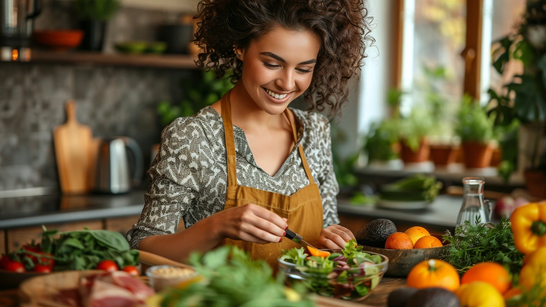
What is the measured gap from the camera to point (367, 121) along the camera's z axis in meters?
3.99

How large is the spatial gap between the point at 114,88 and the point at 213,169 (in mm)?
2259

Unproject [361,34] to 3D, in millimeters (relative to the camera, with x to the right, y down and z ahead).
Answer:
(271, -366, 1727)

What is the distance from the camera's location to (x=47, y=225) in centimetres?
264

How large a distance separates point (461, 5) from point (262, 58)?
2635 mm

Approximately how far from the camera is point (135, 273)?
103cm

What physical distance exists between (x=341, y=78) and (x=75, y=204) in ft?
5.76

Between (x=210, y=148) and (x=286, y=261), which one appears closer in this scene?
(x=286, y=261)

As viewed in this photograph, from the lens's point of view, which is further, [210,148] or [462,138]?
[462,138]

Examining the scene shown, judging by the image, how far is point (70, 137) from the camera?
3.38 m

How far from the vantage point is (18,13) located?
291cm

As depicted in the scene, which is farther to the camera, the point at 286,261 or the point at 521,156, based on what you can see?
the point at 521,156

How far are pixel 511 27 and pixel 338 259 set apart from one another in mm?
2614

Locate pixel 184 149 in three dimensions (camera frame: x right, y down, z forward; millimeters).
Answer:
(-238, -10, 1523)

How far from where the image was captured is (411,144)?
3.73 m

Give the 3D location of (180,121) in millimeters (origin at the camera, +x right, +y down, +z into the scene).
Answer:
(-257, -89, 1569)

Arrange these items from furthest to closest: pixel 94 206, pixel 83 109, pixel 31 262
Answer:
pixel 83 109 > pixel 94 206 > pixel 31 262

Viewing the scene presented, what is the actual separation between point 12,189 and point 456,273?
9.34 feet

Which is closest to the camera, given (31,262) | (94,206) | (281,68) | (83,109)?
(31,262)

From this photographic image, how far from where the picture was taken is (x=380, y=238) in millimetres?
1284

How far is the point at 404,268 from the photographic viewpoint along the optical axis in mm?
1223

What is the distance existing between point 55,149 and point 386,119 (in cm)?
219

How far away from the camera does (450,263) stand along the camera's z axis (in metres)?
1.21
